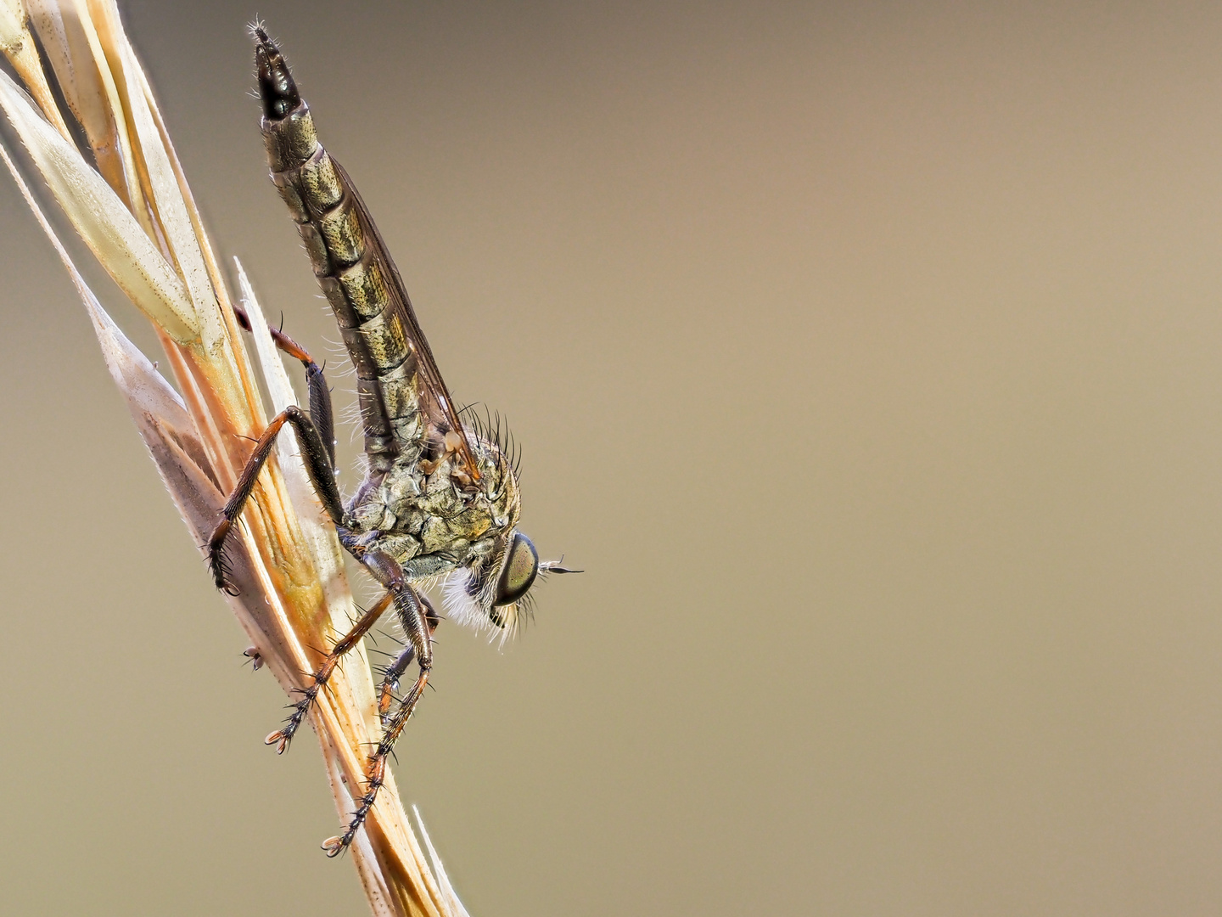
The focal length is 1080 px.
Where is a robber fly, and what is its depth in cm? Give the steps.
Pixel: (403, 430)
Opposite edges: (257, 25), (367, 814)
Span in pixels = sqrt((367 - 257)^2 + (814 - 25)^2) = 797 px
Actual span: about 2.1 cm
Depth = focal length * actual span / span in pixels = 1080 * 2.1 / 797 = 2.8 cm
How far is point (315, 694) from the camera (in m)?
0.019
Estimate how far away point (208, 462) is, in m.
0.020
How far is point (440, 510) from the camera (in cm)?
2.9
